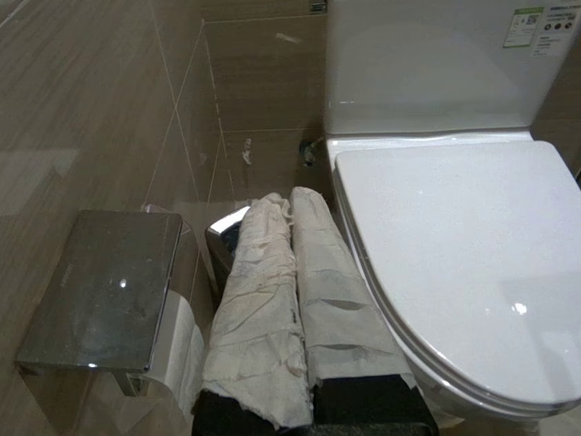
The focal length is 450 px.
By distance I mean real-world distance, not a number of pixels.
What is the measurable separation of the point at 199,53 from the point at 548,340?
85.0cm

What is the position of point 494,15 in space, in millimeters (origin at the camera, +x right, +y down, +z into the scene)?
(320, -321, 750)

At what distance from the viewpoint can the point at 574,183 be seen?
78.4cm

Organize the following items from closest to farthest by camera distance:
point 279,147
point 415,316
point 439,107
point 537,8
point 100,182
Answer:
point 100,182
point 415,316
point 537,8
point 439,107
point 279,147

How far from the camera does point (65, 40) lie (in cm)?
39.8

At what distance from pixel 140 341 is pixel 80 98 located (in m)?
0.25

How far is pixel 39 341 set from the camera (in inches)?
12.99

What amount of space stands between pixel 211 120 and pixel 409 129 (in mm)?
480

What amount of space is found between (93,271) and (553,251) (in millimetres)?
643

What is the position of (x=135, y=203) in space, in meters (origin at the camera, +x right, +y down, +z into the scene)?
(-0.205, -0.019, 0.568)

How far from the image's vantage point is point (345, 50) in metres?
0.80

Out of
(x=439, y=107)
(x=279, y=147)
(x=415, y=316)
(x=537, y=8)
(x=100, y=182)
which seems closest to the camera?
(x=100, y=182)

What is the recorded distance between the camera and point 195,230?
909 millimetres

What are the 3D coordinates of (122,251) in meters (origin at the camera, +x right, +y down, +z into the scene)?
(-0.156, 0.031, 0.396)

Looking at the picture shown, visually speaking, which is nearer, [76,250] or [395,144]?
[76,250]

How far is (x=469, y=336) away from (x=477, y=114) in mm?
469

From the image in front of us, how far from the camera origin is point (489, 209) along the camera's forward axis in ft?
2.48

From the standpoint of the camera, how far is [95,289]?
367mm

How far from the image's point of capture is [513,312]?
0.63m

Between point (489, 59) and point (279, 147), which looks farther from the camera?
point (279, 147)

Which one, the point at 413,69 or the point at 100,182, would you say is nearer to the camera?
the point at 100,182

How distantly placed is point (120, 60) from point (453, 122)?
0.65 m

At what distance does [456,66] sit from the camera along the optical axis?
818mm
